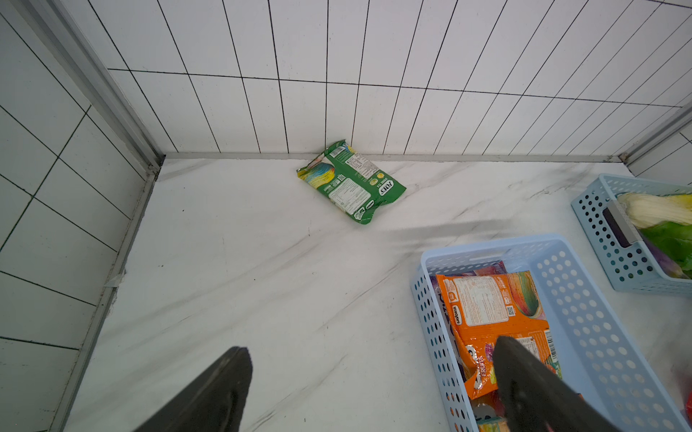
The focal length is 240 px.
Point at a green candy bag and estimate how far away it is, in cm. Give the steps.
Position in the image: (350, 180)
Endpoints: (318, 156), (381, 205)
Span in the image = sqrt((381 - 318)**2 + (205 - 156)**2) = 80 px
True span ~ 15.9 cm
Depth = focal length * true span / span in the image = 240 * 15.9 / 80 = 47.7 cm
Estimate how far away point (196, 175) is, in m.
0.446
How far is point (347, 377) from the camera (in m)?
0.319
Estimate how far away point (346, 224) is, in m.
0.436
